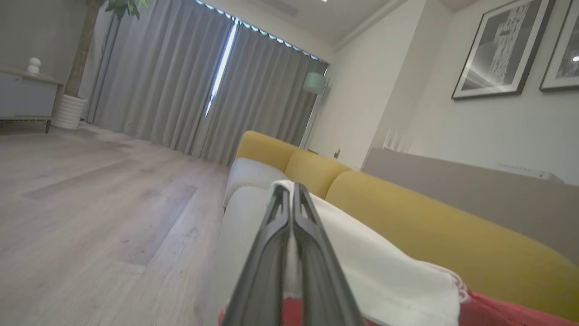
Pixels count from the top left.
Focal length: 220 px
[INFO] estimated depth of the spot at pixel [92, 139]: 226 cm
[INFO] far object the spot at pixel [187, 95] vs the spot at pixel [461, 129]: the spot at pixel [187, 95]
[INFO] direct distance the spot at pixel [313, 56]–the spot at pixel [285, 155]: 180 cm
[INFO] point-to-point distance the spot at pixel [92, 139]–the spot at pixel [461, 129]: 328 cm
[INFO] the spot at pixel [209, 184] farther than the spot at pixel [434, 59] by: 51 cm
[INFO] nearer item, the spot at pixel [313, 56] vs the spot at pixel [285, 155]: the spot at pixel [285, 155]
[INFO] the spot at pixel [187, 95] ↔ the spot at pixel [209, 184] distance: 158 cm
